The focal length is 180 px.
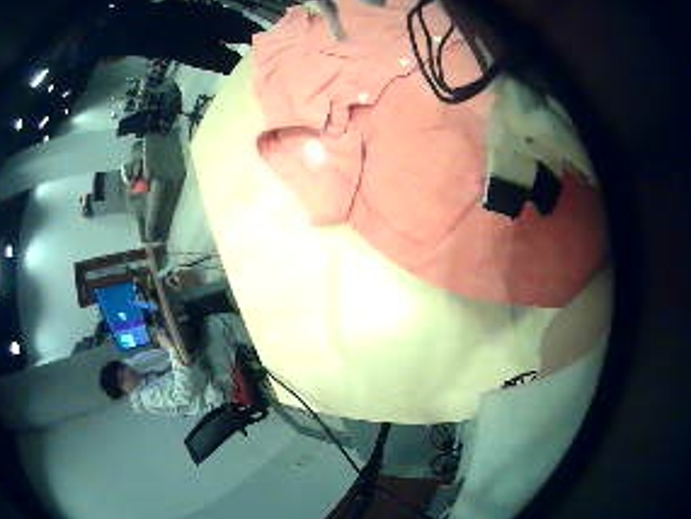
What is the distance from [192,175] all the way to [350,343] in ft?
9.243

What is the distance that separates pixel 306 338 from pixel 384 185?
243mm

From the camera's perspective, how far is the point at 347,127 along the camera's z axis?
0.192 meters

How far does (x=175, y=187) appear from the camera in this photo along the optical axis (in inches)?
75.92

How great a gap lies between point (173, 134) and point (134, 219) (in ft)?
7.839

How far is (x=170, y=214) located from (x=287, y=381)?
3796 millimetres

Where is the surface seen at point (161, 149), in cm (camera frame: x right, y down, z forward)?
(-251.4, -183.0, 154.5)

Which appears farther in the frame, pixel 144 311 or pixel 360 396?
pixel 144 311

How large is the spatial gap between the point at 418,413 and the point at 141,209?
16.517 feet

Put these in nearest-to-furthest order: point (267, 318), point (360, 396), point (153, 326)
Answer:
1. point (360, 396)
2. point (267, 318)
3. point (153, 326)

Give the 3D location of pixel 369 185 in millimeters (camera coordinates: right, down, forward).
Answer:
(29, -81, 201)

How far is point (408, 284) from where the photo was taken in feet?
0.659

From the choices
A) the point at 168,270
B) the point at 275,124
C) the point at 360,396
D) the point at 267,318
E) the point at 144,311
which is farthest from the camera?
the point at 144,311

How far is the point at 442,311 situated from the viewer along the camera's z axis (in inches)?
7.41

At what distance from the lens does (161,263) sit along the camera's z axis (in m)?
2.594

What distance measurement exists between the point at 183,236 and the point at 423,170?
332.6 cm

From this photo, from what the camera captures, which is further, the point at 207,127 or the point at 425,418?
the point at 207,127

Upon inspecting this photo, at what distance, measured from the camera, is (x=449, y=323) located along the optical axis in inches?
7.31

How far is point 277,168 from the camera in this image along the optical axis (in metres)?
0.234

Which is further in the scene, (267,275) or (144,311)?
(144,311)

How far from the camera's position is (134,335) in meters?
0.816

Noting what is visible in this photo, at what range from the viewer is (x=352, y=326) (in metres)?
0.235

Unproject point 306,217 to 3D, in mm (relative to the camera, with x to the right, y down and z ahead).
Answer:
(-50, -59, 242)
